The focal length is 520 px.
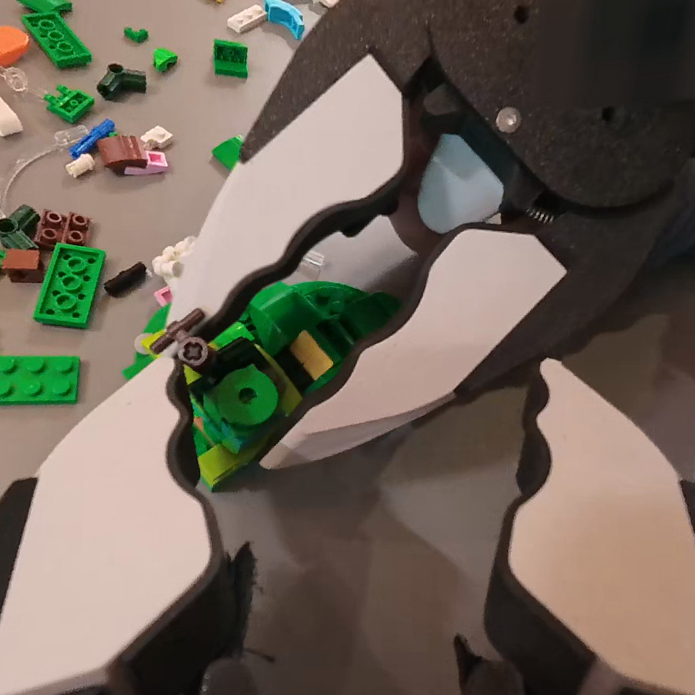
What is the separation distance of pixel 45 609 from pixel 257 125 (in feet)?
0.369

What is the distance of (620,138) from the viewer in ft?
0.409

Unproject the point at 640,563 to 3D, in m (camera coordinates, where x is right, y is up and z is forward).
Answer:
(0.041, -0.031, 0.070)

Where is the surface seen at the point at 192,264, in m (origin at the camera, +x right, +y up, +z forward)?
(-0.040, 0.021, 0.137)

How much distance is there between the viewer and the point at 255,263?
0.438 feet

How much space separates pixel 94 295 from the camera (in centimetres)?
18.5

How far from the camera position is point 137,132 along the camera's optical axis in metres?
0.236

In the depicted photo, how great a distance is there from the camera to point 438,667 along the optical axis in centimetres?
14.8

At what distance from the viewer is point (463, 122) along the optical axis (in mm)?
136

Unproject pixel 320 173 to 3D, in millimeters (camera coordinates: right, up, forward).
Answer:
(-6, 42, 132)

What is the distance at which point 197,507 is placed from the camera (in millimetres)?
79

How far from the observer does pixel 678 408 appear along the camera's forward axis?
0.228m

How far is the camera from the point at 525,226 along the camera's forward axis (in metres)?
0.137
